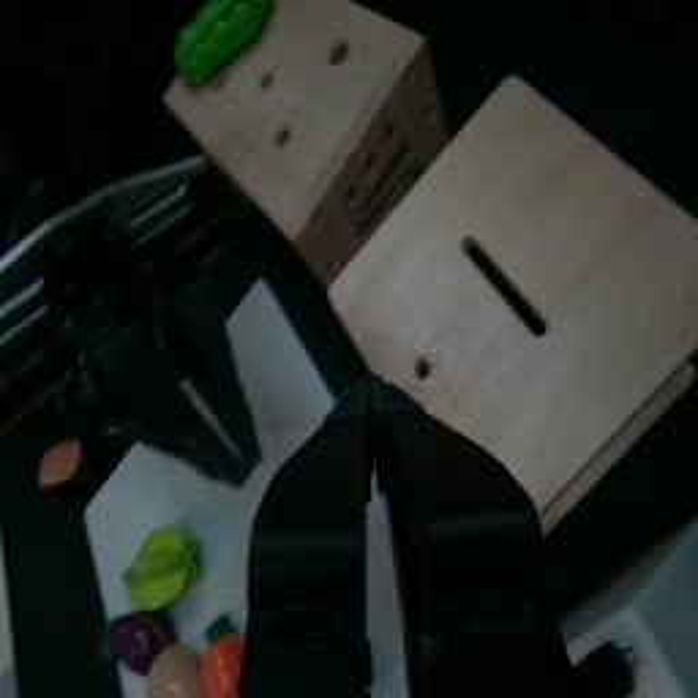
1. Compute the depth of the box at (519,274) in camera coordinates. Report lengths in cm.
21.4 cm
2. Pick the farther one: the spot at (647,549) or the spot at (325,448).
The spot at (647,549)
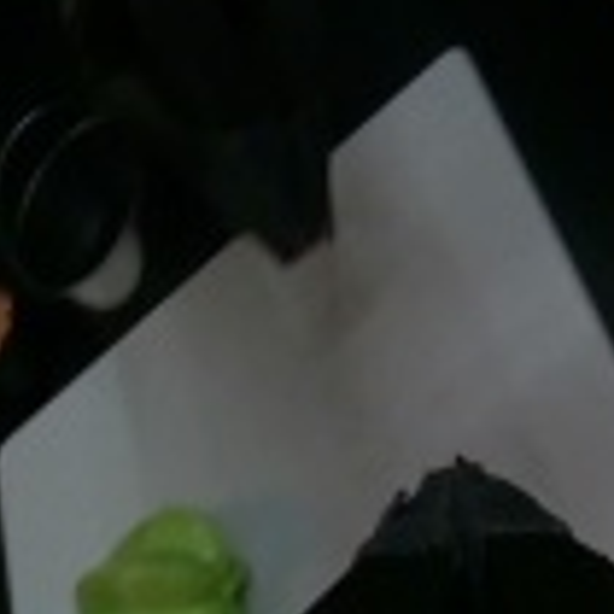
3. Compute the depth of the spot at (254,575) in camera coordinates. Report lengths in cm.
36.6 cm
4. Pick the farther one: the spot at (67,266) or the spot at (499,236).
The spot at (67,266)
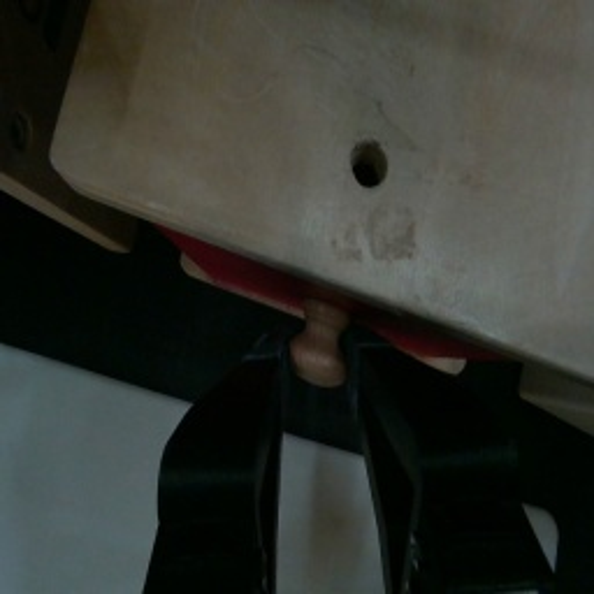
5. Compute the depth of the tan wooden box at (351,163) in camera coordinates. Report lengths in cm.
9.0 cm
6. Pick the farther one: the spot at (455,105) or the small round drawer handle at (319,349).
The small round drawer handle at (319,349)
